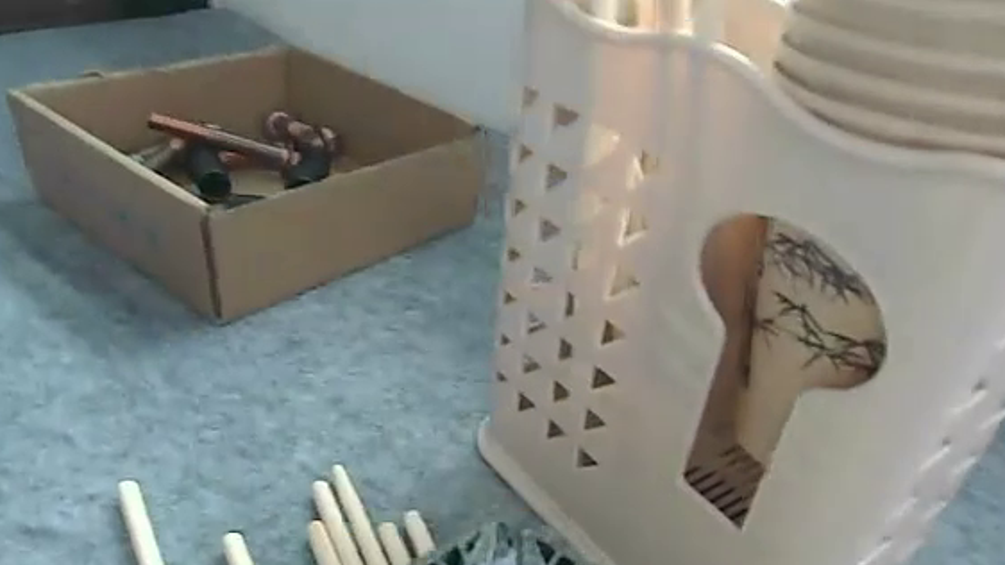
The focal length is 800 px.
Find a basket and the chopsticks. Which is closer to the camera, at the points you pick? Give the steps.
Basket: pixel (685, 322), depth ≈ 19.1 cm
Chopsticks: pixel (337, 564), depth ≈ 23.4 cm
Comparison: 19.1 < 23.4
Answer: basket
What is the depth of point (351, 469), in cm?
27.1
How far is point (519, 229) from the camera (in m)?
0.230
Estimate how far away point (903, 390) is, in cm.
15.6
